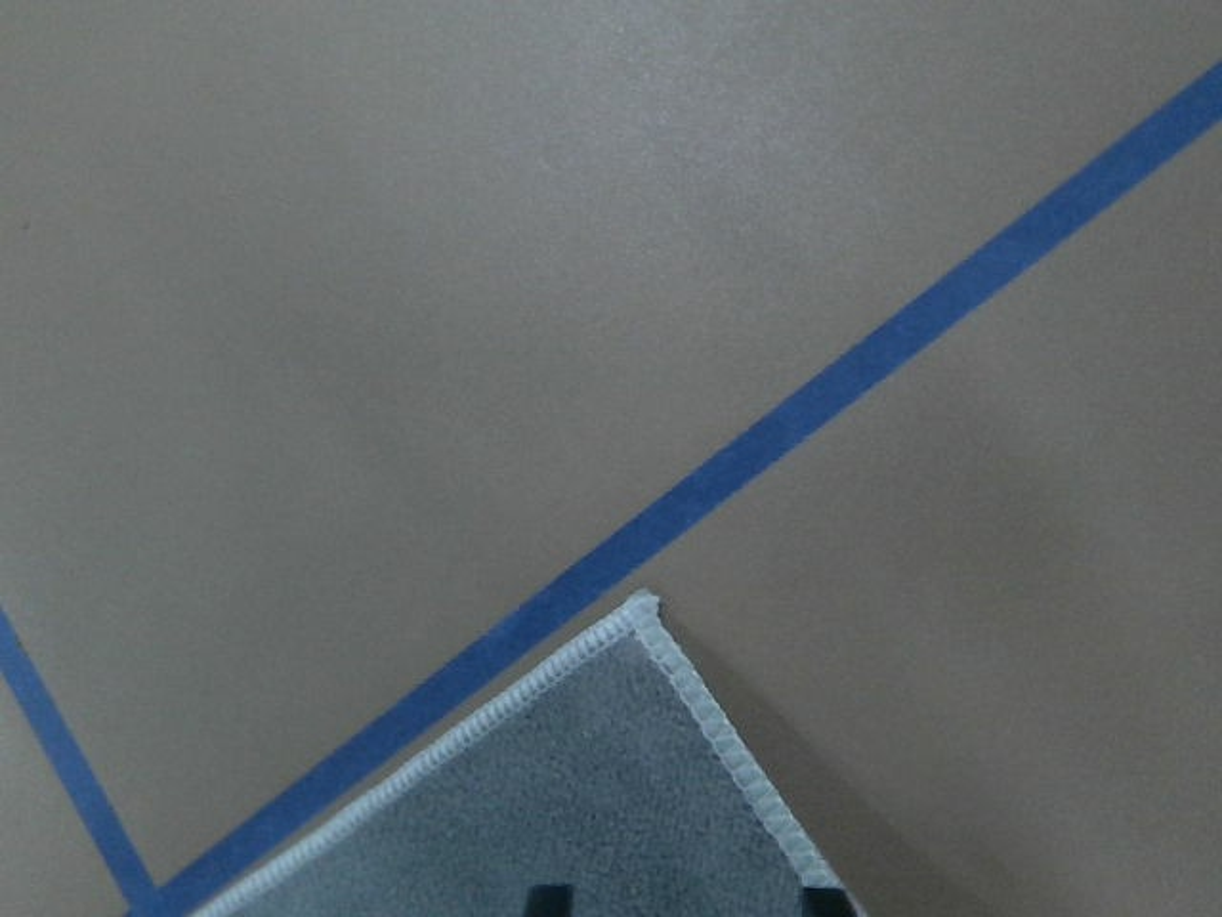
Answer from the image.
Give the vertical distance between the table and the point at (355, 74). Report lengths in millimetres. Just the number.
0
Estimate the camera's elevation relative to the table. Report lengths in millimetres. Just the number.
208
